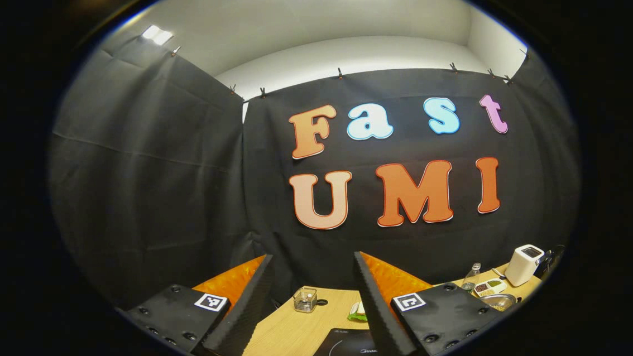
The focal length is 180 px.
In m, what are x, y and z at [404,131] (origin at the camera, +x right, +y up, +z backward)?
(0.343, 0.200, -0.604)

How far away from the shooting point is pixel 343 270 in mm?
669

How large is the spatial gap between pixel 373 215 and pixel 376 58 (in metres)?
1.769

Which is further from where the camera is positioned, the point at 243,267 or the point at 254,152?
the point at 254,152

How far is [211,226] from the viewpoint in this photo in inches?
24.25

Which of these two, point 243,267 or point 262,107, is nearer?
point 243,267

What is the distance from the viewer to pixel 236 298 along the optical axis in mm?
70

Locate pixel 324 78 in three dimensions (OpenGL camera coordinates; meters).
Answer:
(0.044, 0.592, -0.790)

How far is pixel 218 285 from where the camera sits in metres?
0.078

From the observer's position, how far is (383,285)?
0.084 meters

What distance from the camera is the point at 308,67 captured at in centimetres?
156.5

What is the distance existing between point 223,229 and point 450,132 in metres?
1.050

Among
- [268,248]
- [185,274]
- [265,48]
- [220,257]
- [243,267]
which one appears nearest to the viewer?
[243,267]

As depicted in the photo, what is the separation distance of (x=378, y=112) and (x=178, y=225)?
924 mm

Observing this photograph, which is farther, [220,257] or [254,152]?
[254,152]

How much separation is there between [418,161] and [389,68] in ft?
1.834

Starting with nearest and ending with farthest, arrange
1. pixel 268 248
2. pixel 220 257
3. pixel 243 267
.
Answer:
pixel 243 267 < pixel 220 257 < pixel 268 248

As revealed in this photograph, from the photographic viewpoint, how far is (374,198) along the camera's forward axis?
2.068 ft

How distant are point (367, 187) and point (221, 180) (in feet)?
2.061

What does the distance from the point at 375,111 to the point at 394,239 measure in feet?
1.908

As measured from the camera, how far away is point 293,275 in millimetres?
778

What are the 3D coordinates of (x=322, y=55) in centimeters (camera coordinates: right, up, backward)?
(8.7, 156.5, -153.7)

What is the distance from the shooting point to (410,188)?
1.897ft
